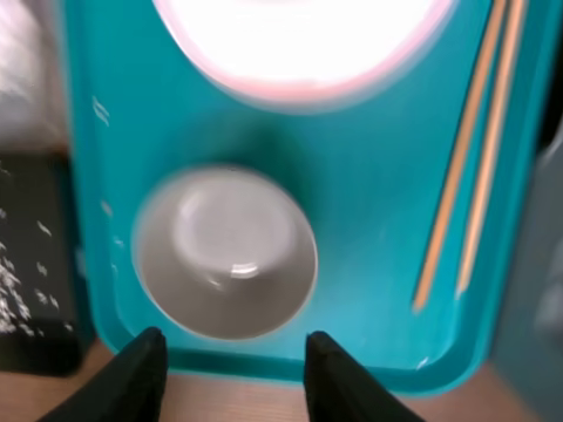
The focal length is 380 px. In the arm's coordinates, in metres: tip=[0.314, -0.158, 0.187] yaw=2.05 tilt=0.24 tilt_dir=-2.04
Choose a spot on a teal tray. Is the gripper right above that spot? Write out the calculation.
Teal tray: pixel (357, 158)
Going straight down, the gripper lands at: (271, 199)
Error right in the image ≈ 0.056 m
Error up in the image ≈ 0.026 m
Image right, in the arm's axes = (cos(yaw), sin(yaw)) = (cos(2.05), sin(2.05)) = (-0.461, 0.887)
Image up, in the arm's axes = (-sin(yaw), cos(yaw)) = (-0.887, -0.461)
Move = error right * image right + error up * image up = 0.056 * (-0.461, 0.887) + 0.026 * (-0.887, -0.461) = (-0.049, 0.038) m
Target = tip + move = (0.314, -0.158) + (-0.049, 0.038) = (0.265, -0.120) m
Length of the move = sqrt((-0.049)^2 + 0.038^2) = 0.062 m
Lined up (within 0.02 m)? 0.062 >= 0.02, so no
